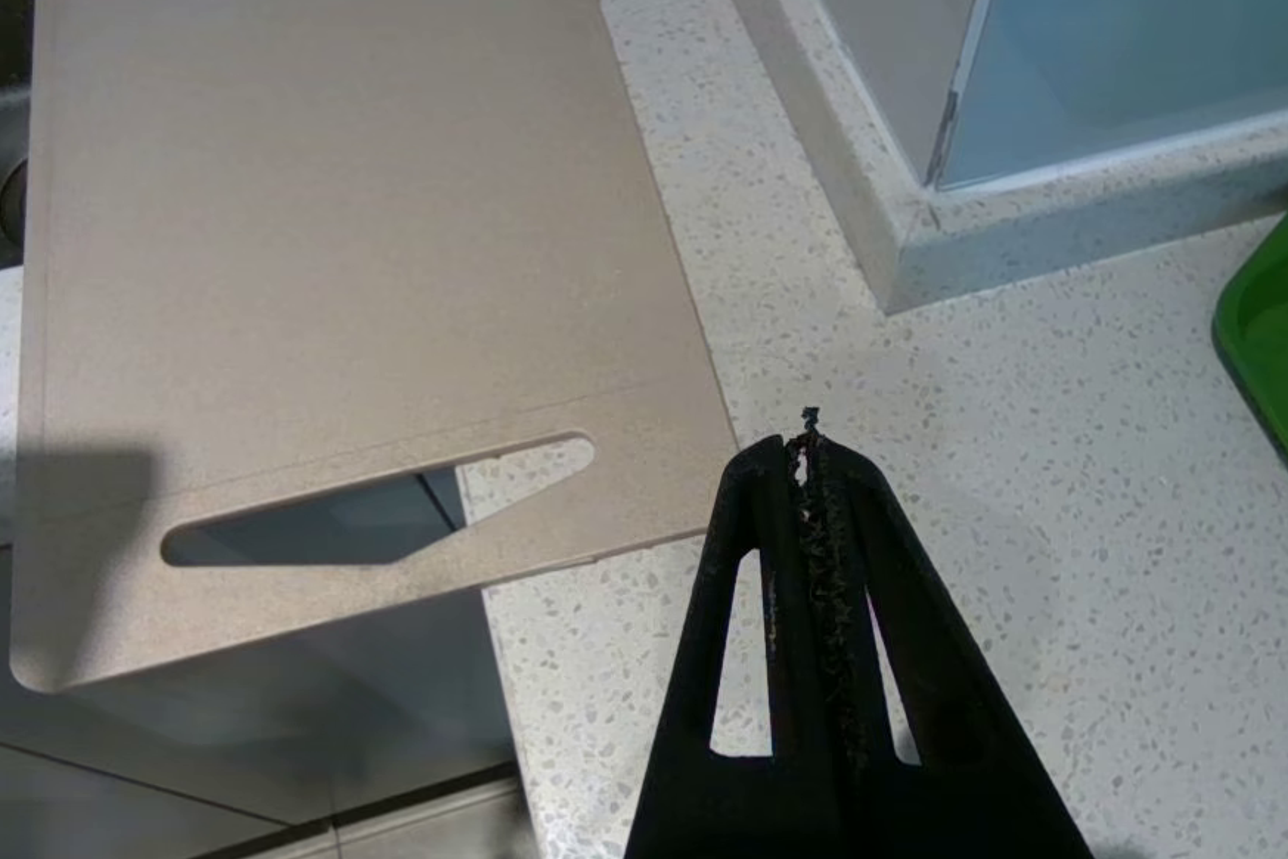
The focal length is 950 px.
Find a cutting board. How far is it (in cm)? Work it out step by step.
Position in the image: (354, 281)
Endpoints: (24, 329), (698, 329)
Size in the image = 698 - 24 = 674 px
Actual size: about 24.8 cm
Distance from the camera = focal length * actual size / size in the image = 950 * 24.8 / 674 = 35.0 cm
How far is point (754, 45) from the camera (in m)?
0.41
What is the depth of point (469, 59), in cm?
40.7
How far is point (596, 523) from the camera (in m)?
0.32
